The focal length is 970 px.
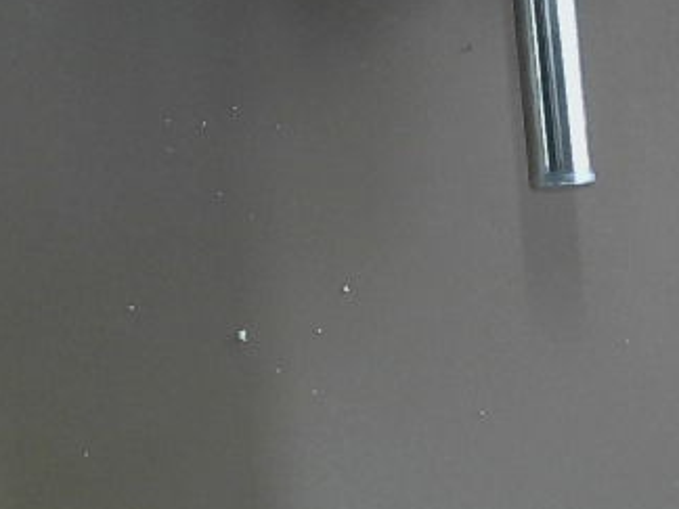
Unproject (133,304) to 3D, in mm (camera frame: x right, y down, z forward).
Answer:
(-67, 16, 332)

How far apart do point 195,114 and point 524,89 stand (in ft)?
0.377

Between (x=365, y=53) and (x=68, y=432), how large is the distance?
15.9 cm

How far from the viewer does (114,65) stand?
1.074 ft

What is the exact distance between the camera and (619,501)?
32.3cm

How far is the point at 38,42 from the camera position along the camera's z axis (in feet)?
1.079

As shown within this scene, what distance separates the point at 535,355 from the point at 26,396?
6.62 inches

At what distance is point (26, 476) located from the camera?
33.9 centimetres

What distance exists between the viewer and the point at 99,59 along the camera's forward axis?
327 millimetres

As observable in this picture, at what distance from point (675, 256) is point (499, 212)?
0.201 feet

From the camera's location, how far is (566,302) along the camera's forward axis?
32.0 cm

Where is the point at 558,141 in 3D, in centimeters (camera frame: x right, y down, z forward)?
(6.0, -3.1, 26.1)

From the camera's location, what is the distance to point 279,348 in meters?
0.329

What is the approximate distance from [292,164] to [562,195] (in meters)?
0.091

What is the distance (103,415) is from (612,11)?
8.49 inches

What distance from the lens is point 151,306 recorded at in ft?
1.089

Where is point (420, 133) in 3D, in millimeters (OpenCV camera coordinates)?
(27, -40, 320)

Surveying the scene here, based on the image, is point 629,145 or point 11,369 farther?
point 11,369

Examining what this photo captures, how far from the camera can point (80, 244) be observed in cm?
33.2
